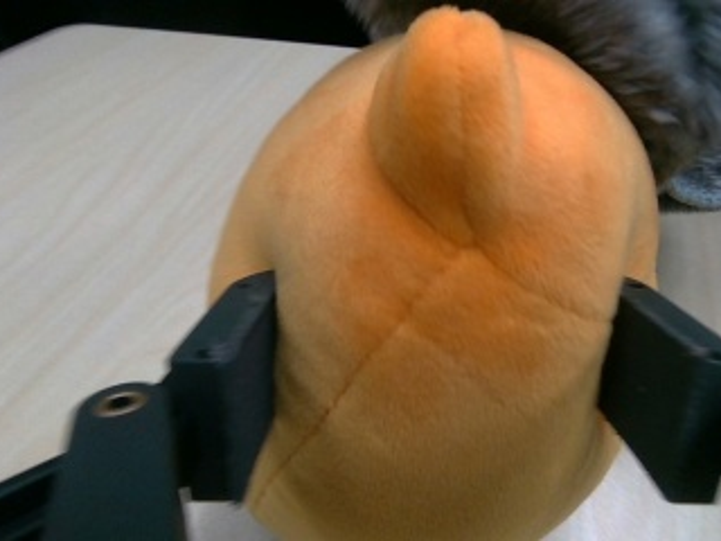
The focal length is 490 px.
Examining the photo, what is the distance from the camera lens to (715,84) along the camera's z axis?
0.119 metres

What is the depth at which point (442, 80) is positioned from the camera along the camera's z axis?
0.068 m

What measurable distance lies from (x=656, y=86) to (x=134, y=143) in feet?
1.027

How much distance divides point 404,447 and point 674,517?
0.410ft

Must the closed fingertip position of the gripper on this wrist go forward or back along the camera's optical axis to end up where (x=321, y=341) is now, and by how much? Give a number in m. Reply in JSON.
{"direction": "back", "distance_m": 0.035}

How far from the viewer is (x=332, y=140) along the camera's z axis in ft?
0.268

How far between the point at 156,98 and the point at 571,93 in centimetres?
37.3

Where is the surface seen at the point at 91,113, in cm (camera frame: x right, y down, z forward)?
(-19.6, -11.5, 36.8)

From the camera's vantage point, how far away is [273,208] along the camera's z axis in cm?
8.8

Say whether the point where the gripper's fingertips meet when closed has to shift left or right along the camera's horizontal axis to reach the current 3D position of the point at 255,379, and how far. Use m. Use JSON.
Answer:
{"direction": "left", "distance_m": 0.033}

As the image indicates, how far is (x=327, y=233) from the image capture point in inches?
3.05

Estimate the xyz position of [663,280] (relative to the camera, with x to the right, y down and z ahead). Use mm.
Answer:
(139, 5, 215)

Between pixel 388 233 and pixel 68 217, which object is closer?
pixel 388 233

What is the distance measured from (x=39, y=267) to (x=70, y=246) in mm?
17

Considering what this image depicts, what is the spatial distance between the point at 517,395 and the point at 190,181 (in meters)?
0.265

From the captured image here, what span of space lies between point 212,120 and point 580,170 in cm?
32.3

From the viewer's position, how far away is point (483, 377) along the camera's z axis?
7.2 cm

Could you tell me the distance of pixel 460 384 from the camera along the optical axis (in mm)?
72

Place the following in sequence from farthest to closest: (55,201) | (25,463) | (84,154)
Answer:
(84,154) → (55,201) → (25,463)

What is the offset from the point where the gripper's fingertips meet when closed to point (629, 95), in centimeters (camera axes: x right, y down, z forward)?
(5.4, -5.3, 1.0)

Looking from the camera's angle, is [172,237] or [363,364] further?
[172,237]

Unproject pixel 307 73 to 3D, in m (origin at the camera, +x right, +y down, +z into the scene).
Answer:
(-0.042, -0.159, 0.397)

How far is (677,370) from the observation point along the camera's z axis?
2.70 inches

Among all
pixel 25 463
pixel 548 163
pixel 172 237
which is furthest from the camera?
pixel 172 237

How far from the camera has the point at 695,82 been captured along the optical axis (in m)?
0.118

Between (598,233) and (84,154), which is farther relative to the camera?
(84,154)

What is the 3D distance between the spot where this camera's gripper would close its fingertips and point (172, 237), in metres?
0.187
